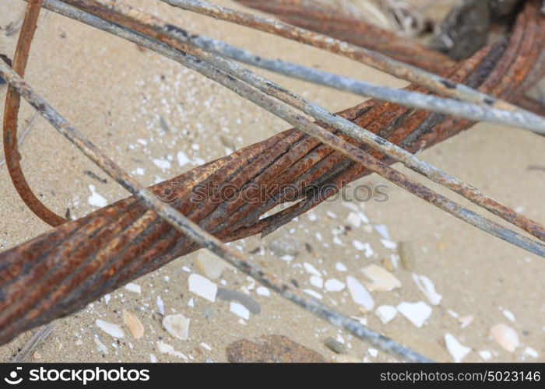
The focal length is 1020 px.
Between the spot at <18, 262> and the white shell fragment seen at <380, 278>, the object deeper in the scene is the white shell fragment seen at <380, 278>.
From the white shell fragment seen at <380, 278> to the spot at <48, 138> it is 168 mm.
The spot at <48, 138> sits 454 mm from the camera.
Seen from the camera, of the spot at <482, 146> and the spot at <248, 167> the further one is the spot at <482, 146>.
Going straight from the spot at <248, 167> to the spot at <18, 262> covers 88 mm.
